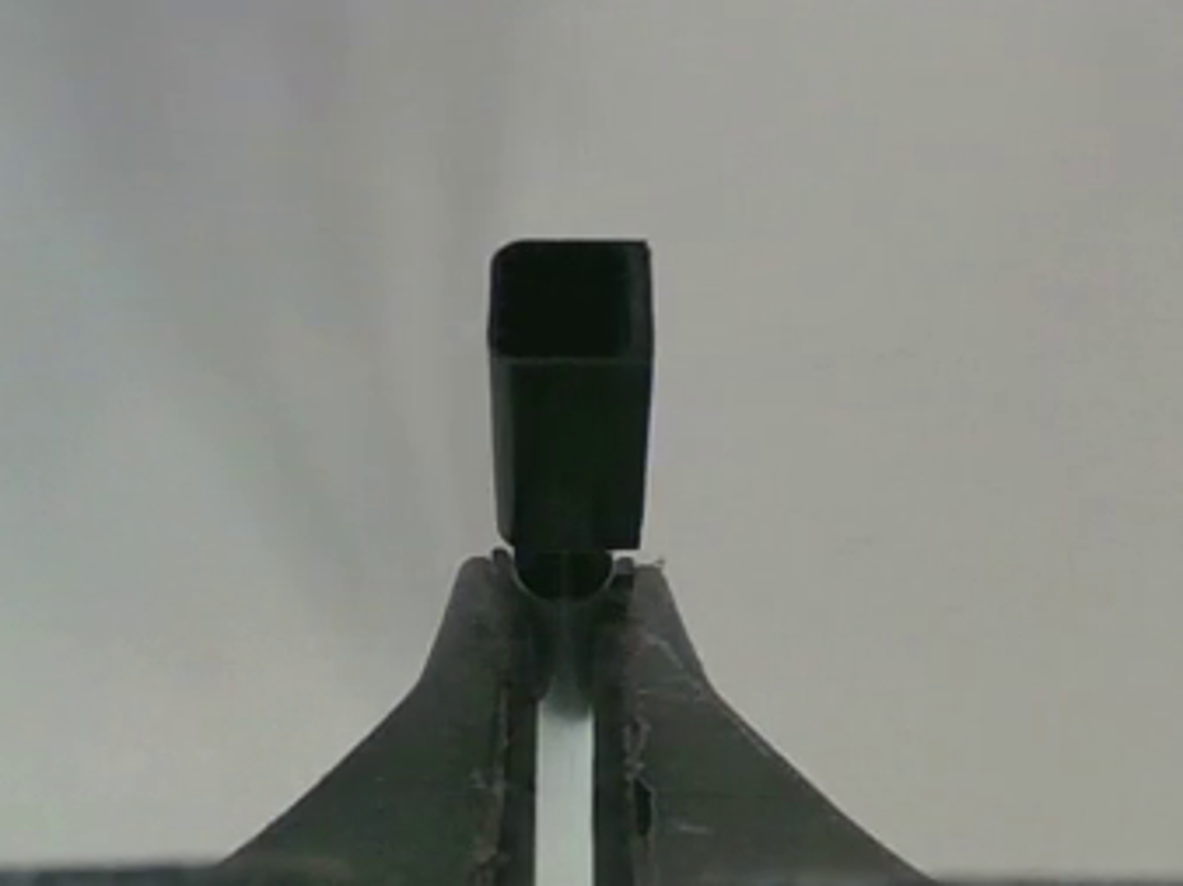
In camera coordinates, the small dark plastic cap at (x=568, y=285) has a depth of 12 centimetres.
